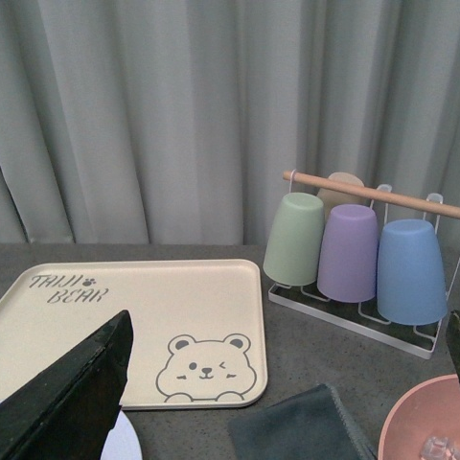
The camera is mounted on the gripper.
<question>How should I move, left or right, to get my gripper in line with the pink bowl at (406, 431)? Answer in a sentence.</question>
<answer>Measured against the claw, the pink bowl lies right.</answer>
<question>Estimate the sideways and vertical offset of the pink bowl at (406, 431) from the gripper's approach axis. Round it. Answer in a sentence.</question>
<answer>To center the pink bowl at (406, 431) on the tool axis, the gripper moves 12cm right and 23cm down.</answer>
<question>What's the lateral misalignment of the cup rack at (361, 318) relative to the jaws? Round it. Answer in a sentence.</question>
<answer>Lining my fingers up with the cup rack at (361, 318) takes a sideways move of 14cm right.</answer>
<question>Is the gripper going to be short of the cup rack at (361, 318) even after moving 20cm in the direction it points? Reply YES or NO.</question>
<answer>YES</answer>
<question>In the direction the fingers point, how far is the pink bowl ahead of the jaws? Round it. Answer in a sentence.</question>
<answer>The axial distance from the jaws to the pink bowl is 11cm.</answer>
